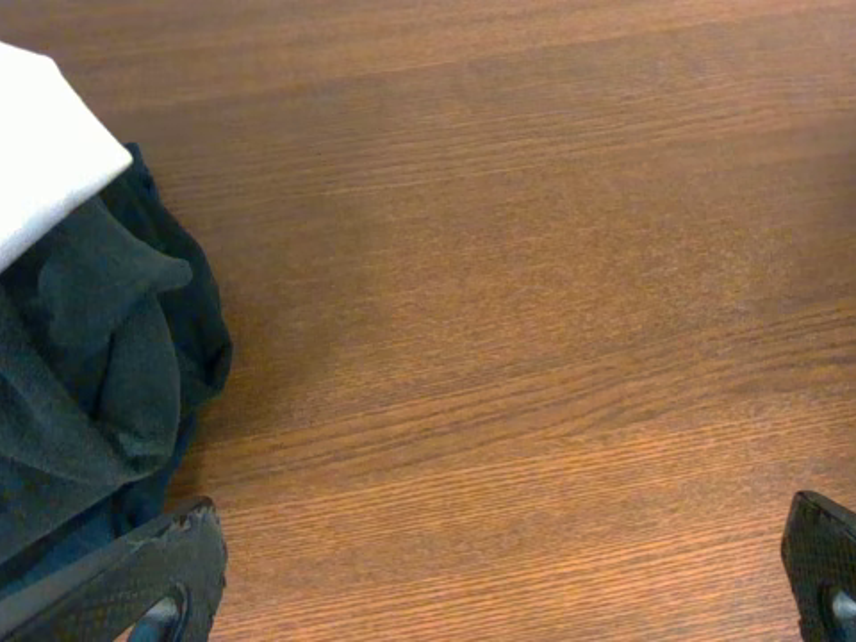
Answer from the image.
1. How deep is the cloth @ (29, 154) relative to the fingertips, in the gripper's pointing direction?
12.4 cm along the approach axis.
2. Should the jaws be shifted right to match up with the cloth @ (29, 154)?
No.
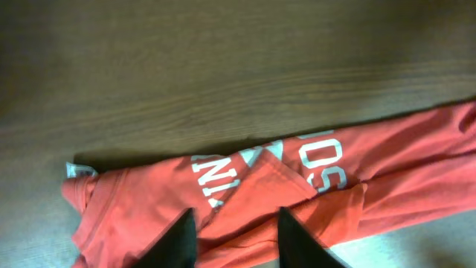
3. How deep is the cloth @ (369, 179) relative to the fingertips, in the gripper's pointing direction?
17.1 cm along the approach axis.
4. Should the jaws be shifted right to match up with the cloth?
Yes.
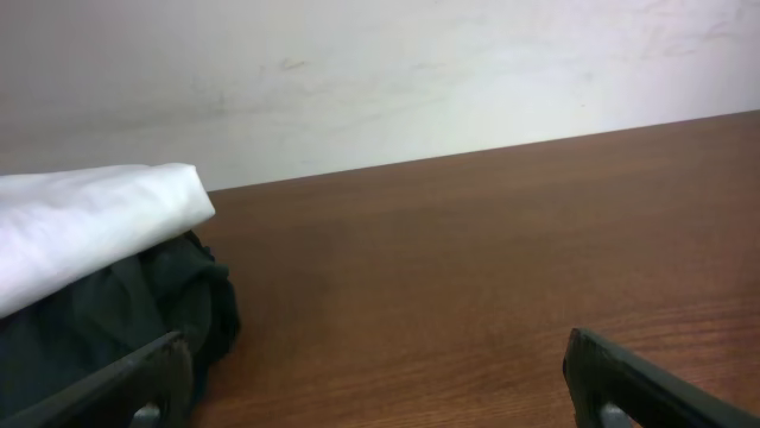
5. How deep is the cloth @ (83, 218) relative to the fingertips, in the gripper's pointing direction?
12.2 cm along the approach axis.
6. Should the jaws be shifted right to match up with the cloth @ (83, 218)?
No.
